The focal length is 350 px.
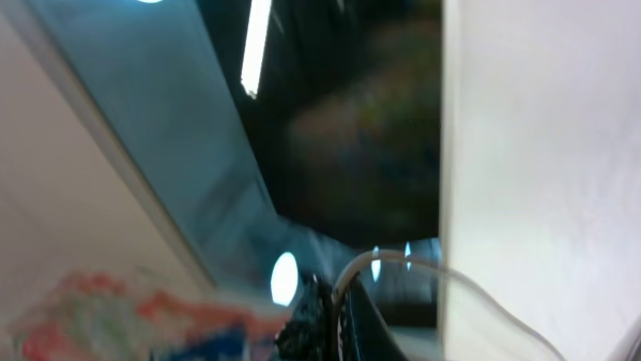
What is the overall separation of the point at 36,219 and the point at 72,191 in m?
0.526

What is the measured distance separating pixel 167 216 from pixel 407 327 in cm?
90.2

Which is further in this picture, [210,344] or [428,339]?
[210,344]

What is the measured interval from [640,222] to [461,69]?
1.199 feet

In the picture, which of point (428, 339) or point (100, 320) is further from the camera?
point (100, 320)

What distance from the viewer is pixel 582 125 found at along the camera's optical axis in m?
0.466

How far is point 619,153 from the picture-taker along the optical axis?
469 millimetres

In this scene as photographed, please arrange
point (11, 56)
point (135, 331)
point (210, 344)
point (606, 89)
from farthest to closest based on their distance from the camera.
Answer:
point (135, 331) → point (210, 344) → point (11, 56) → point (606, 89)

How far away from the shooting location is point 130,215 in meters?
1.248

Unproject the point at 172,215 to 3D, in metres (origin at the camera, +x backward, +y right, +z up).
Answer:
(-1.236, -0.524, -0.125)

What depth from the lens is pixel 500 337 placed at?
2.819 ft

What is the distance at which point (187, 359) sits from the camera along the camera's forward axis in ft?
4.111

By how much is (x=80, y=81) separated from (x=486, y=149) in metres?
1.014

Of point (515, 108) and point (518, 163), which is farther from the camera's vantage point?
point (518, 163)

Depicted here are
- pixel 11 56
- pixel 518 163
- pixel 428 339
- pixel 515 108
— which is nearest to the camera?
pixel 515 108

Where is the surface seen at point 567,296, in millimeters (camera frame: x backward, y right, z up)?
(-676, 491, -230)

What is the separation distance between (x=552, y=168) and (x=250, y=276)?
4.093ft

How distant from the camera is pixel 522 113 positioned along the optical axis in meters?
0.487

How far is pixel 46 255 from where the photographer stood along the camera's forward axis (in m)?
1.672

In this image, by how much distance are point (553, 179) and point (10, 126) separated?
1.497m

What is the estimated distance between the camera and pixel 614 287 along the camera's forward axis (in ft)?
2.020

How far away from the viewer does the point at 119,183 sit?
111.8 centimetres

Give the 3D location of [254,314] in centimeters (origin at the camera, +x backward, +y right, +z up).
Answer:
(-134.7, -25.7, -52.0)
